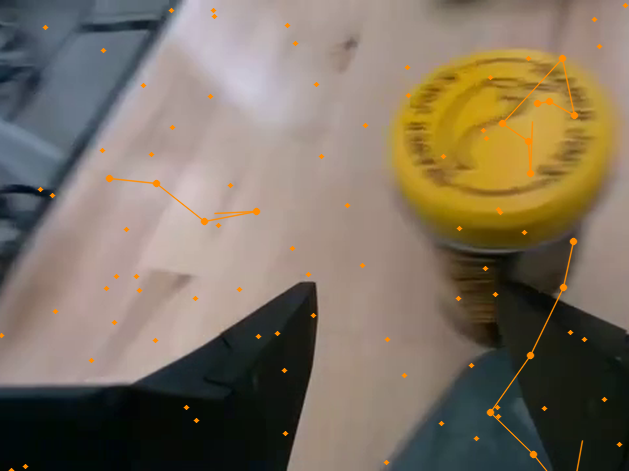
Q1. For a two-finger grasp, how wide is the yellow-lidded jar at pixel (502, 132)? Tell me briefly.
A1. Something like 4.4 centimetres.

